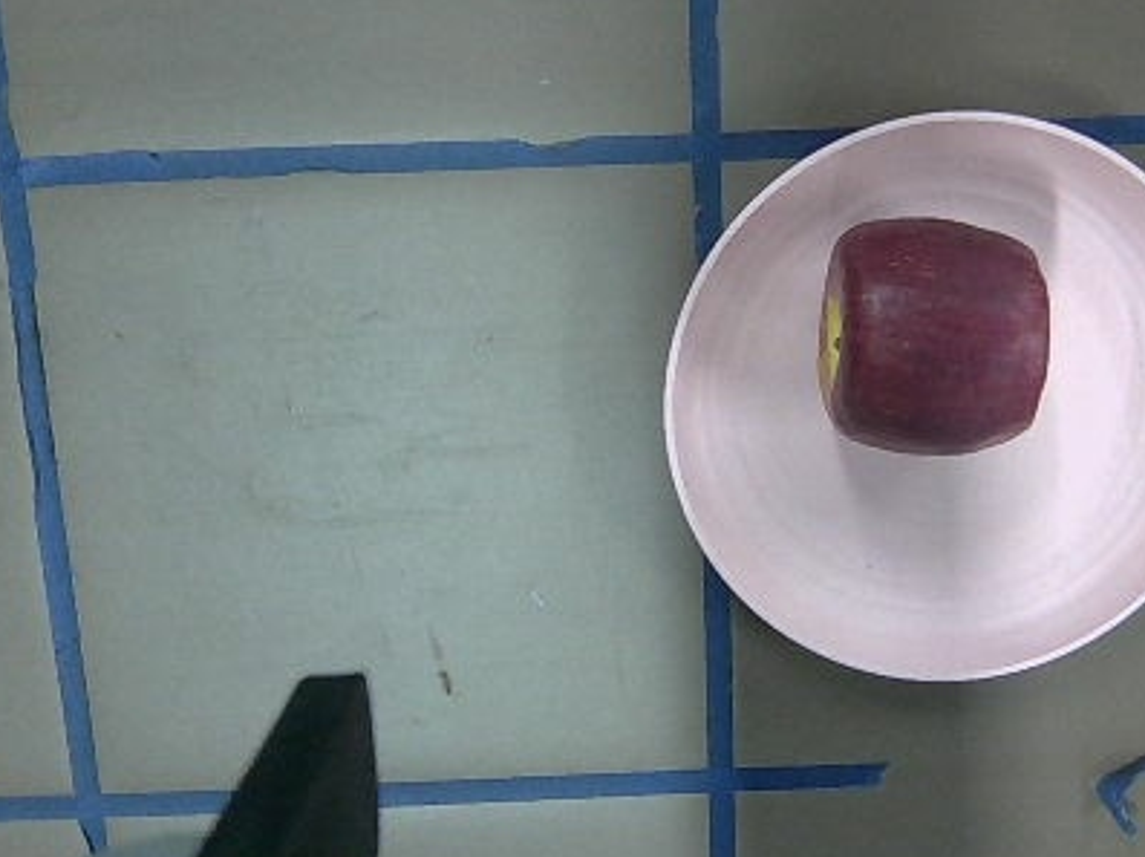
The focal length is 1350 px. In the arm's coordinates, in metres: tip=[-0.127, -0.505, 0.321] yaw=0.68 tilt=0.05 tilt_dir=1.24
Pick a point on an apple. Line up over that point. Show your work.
Apple: pixel (933, 304)
Where the gripper would land: (696, 336)
Error right in the picture ≈ 0.069 m
Error up in the picture ≈ 0.017 m
Picture right, in the arm's axes = (cos(yaw), sin(yaw)) = (cos(0.68), sin(0.68)) = (0.778, 0.629)
Picture up, in the arm's axes = (-sin(yaw), cos(yaw)) = (-0.629, 0.778)
Move = error right · picture right + error up · picture up = 0.069 · (0.778, 0.629) + 0.017 · (-0.629, 0.778) = (0.043, 0.057) m
Target = tip + move = (-0.127, -0.505) + (0.043, 0.057) = (-0.084, -0.448) m
Distance to move = √(0.043² + 0.057²) = 0.071 m
Lined up before the move (within 0.02 m)? 0.071 ≥ 0.02, so no
